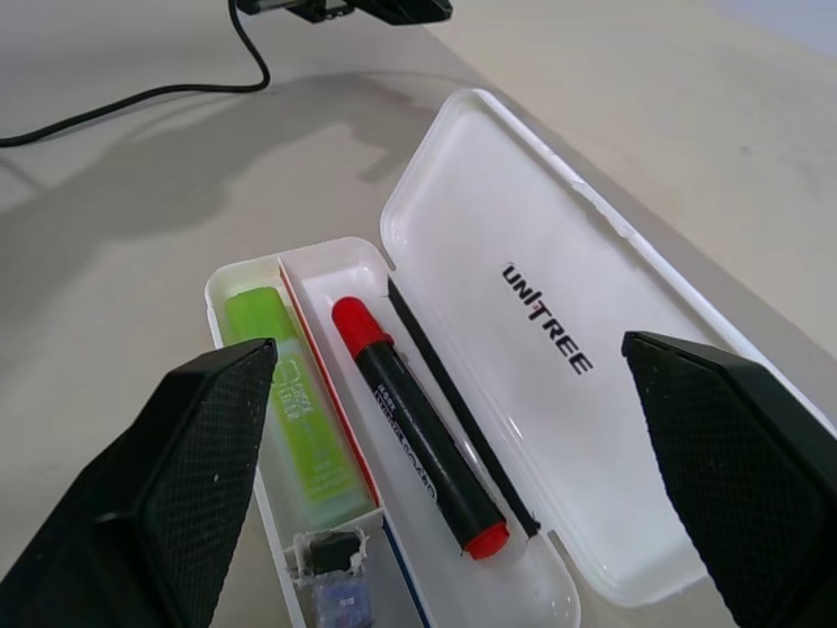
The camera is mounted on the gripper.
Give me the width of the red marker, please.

17 millimetres

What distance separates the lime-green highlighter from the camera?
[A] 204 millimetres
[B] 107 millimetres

A

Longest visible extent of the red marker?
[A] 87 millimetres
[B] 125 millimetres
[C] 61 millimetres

B

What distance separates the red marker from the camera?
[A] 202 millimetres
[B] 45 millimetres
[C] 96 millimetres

A

